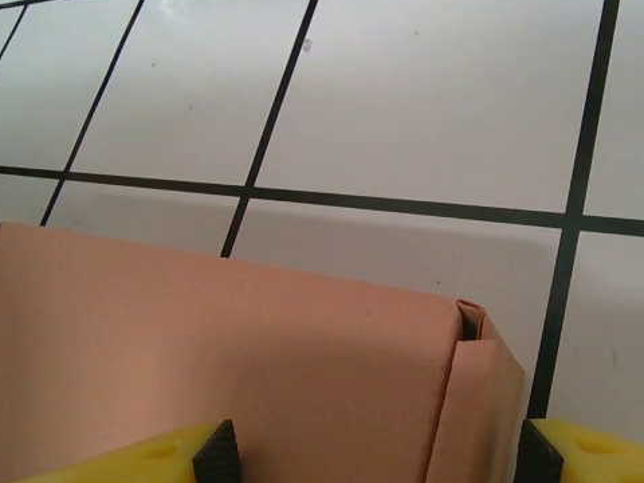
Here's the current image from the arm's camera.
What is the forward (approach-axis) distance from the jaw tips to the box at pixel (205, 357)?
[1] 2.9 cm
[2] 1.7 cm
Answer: [2] 1.7 cm
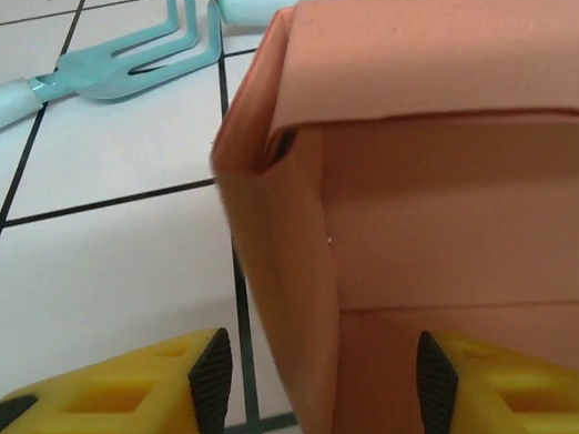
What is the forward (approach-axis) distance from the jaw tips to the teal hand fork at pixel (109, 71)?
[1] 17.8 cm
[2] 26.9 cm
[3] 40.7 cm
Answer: [1] 17.8 cm
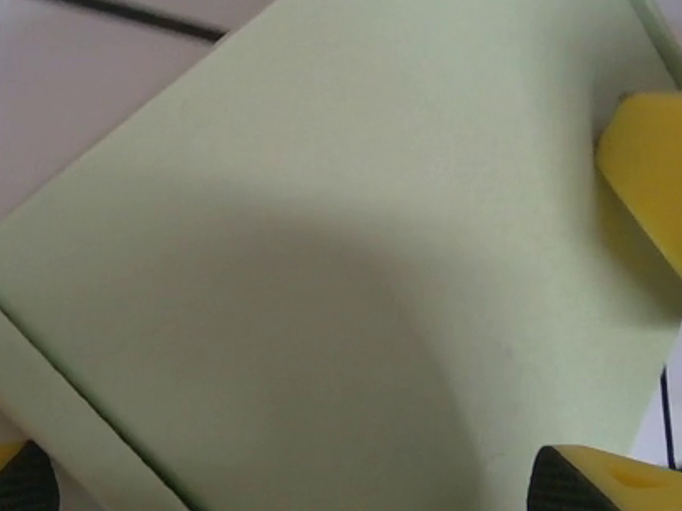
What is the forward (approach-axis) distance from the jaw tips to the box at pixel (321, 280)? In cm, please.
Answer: 0.7 cm
